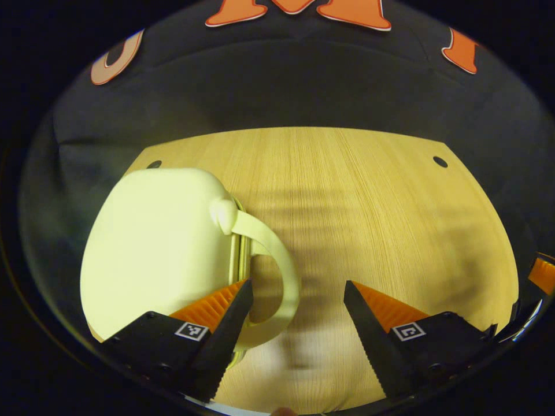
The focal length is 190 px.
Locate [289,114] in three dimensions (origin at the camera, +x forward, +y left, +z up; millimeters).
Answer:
(359, -21, 233)

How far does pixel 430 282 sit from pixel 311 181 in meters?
0.265

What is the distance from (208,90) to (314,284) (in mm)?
454

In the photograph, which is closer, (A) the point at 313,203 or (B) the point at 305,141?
(A) the point at 313,203

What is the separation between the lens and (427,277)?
0.172m

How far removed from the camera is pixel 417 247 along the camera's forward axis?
7.95 inches

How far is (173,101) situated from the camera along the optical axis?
0.323m

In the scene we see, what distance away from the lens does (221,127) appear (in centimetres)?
43.8

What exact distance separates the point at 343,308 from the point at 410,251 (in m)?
0.128

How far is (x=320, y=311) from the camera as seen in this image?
178mm

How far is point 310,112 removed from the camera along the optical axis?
34.6cm

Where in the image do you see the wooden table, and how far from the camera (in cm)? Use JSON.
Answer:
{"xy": [380, 219], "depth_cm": 24.3}

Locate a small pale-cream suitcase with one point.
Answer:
(154, 242)

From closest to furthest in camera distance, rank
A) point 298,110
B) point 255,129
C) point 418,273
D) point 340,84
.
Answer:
point 418,273, point 340,84, point 298,110, point 255,129

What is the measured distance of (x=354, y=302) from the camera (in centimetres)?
11.6

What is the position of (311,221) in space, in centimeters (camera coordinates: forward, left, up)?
(25.9, -4.8, -2.2)

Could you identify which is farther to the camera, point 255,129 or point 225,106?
point 255,129

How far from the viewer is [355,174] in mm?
309

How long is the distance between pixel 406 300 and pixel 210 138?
58.3 centimetres
